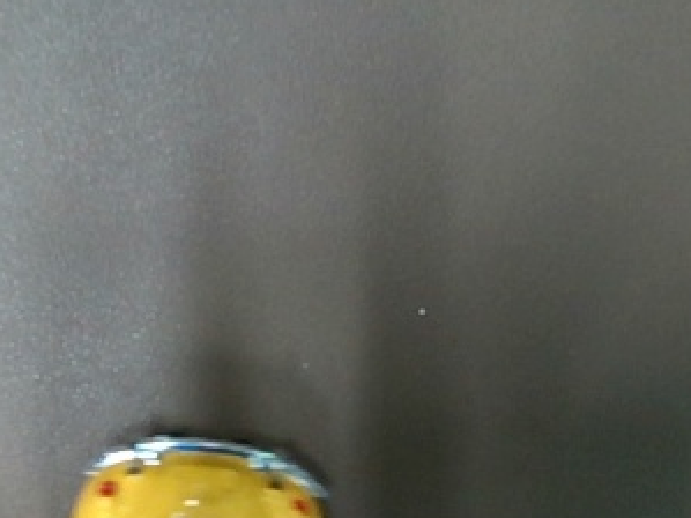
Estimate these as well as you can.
what is distance of the spot at pixel (35, 398) to the camera
Looks like 149 mm.

Can you tell how far the spot at pixel (608, 345) is from the camera?
Close to 161 mm.

How much distance separates the camera from the spot at pixel (391, 391)?
The spot at pixel (391, 391) sits about 157 mm away.

Distance of the spot at pixel (100, 500) from the lens?
About 140 mm from the camera.

